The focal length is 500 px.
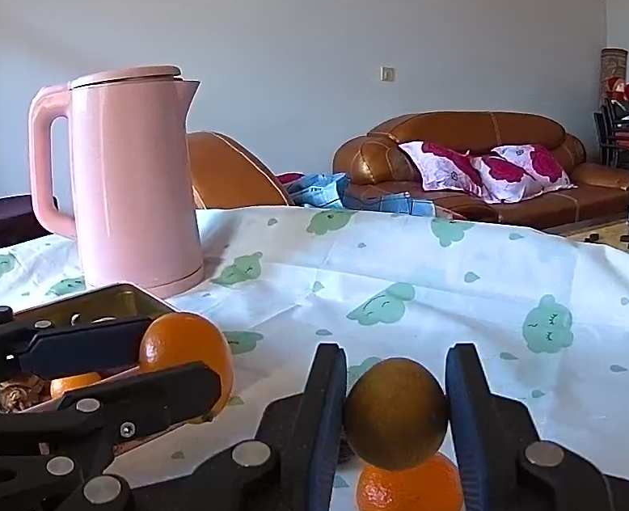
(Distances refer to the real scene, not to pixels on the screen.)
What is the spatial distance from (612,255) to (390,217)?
0.748 feet

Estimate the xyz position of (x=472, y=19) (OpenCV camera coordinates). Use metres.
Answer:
(1.093, -1.696, 3.146)

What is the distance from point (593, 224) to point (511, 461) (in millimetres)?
3029

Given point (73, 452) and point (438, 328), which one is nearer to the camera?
point (73, 452)

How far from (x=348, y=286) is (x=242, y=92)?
2386 mm

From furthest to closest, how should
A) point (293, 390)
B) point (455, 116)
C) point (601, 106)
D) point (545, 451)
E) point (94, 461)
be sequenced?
1. point (601, 106)
2. point (455, 116)
3. point (293, 390)
4. point (94, 461)
5. point (545, 451)

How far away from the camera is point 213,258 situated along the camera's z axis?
0.57 m

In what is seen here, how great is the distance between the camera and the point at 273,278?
0.51m

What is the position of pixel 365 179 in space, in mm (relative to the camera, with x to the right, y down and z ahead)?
(269, -400, 2604)

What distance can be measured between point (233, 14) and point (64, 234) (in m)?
2.36

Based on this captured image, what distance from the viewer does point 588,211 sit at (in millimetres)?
2621

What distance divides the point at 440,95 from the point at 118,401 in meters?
3.37

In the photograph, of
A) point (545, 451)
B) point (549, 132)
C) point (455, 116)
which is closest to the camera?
point (545, 451)

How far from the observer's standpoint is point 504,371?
1.051 feet

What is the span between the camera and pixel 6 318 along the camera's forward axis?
175mm

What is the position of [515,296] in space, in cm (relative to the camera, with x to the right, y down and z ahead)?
(17.4, 3.7, 40.8)

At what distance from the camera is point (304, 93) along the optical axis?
2.79 metres

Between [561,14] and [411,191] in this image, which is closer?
[411,191]

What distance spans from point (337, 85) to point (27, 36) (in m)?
1.82

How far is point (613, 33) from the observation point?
3.74 metres

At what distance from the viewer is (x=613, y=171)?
10.119 feet

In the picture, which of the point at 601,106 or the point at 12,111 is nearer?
the point at 12,111

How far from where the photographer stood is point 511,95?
345.1cm
